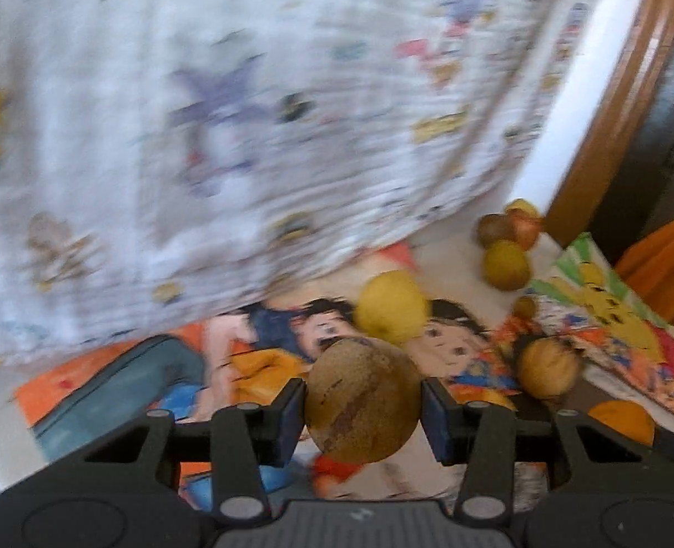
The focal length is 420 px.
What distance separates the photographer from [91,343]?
0.587ft

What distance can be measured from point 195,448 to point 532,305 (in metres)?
0.396

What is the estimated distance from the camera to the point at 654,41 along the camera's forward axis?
0.417 m

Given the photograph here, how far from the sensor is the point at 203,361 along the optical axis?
236 mm

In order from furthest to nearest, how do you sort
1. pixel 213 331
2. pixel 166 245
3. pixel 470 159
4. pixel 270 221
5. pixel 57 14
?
pixel 470 159, pixel 213 331, pixel 270 221, pixel 166 245, pixel 57 14

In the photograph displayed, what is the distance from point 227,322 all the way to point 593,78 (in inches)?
25.11

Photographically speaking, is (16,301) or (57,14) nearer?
(57,14)

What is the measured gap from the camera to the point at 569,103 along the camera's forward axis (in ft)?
1.805

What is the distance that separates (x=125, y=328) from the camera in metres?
0.186

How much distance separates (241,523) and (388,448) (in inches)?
3.17

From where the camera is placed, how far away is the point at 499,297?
43.7cm

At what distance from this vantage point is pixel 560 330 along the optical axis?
0.417 m

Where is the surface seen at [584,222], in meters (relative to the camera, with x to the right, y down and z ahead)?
(0.406, -0.089, 0.591)

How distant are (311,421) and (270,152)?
12.0 cm

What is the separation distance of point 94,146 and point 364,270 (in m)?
0.273

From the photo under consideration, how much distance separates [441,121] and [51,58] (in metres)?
0.249

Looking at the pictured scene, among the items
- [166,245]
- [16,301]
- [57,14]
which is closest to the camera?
[57,14]

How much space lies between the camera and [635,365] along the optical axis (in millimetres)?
380

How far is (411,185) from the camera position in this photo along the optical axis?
11.88 inches

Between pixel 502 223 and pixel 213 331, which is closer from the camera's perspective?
pixel 213 331

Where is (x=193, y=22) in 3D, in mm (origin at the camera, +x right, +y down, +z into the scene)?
(-52, -89, 121)

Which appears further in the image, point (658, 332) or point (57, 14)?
point (658, 332)

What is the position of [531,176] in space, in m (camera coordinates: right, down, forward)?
(0.325, -0.168, 0.630)
